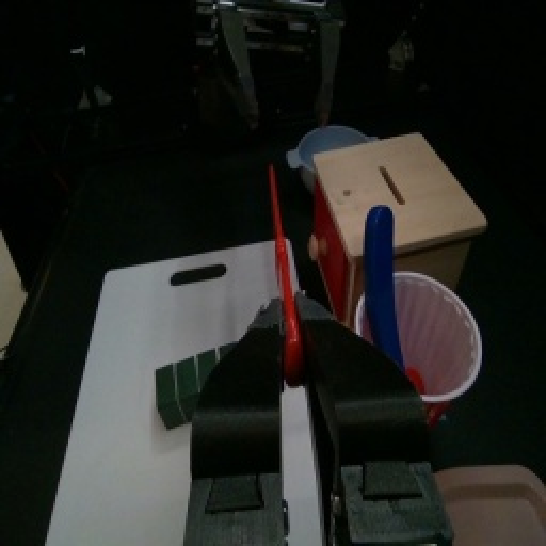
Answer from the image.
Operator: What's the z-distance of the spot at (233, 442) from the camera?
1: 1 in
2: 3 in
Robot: 2
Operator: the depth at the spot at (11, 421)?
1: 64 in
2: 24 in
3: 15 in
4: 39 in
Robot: 3
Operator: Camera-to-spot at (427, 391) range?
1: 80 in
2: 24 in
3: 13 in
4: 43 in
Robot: 3
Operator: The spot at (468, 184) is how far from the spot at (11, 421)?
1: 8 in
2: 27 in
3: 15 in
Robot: 2
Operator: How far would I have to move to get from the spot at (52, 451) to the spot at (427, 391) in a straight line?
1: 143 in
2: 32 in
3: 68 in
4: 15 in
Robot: 4
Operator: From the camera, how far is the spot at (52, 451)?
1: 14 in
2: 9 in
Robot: 1
